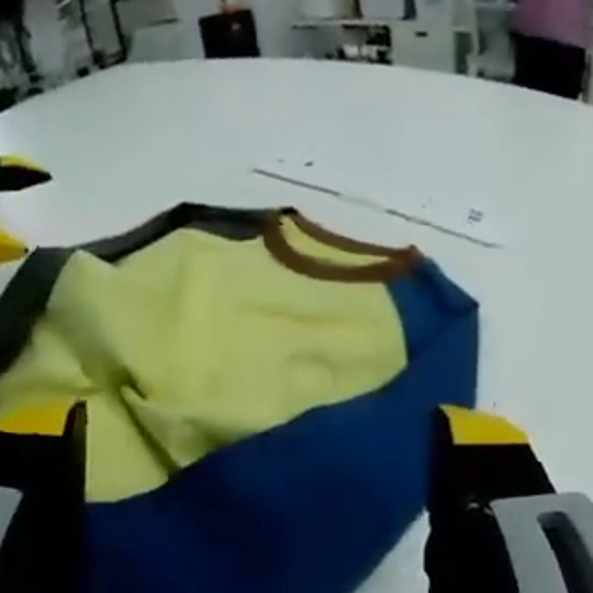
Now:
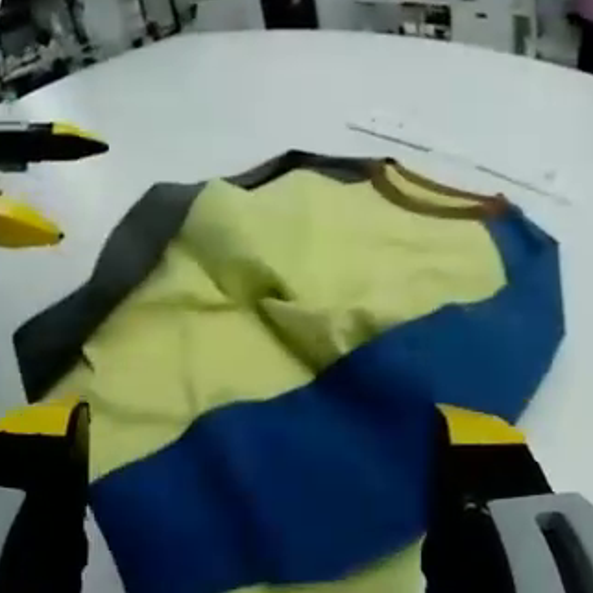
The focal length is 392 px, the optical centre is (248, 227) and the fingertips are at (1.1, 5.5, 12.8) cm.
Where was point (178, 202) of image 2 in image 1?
[46, 276]
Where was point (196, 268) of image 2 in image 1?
[62, 349]
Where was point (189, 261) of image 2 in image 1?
[55, 341]
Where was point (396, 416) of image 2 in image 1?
[259, 529]
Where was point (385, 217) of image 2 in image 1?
[275, 282]
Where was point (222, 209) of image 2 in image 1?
[83, 287]
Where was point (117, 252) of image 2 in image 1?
out of view
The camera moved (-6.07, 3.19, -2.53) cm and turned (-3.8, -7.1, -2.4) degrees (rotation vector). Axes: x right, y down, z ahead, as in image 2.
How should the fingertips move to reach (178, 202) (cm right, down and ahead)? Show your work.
Same point in image 1: (46, 276)
Lens distortion: too large to triangulate
Depth by eye ≈ 31.3 cm
Right of the camera = (x − centre x) × depth ÷ focal length = (178 − 248) × 31.3 ÷ 392 = -5.6 cm
Down from the camera = (y − centre y) × depth ÷ focal length = (202 − 227) × 31.3 ÷ 392 = -2.0 cm
From the fingertips = (right, down, depth) − fingertips = (-5.6, -2.0, 31.3) − (1.1, 5.5, 12.8) = (-6.7, -7.5, 18.5) cm
Would closing now pinch that exact spot? no
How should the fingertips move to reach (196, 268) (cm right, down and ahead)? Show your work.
Same point in image 1: (62, 349)
Lens distortion: too large to triangulate
Depth by eye ≈ 27.9 cm
Right of the camera = (x − centre x) × depth ÷ focal length = (196 − 248) × 27.9 ÷ 392 = -3.7 cm
Down from the camera = (y − centre y) × depth ÷ focal length = (268 − 227) × 27.9 ÷ 392 = 2.9 cm
From the fingertips = (right, down, depth) − fingertips = (-3.7, 2.9, 27.9) − (1.1, 5.5, 12.8) = (-4.8, -2.6, 15.1) cm
Would closing now pinch that exact spot? no
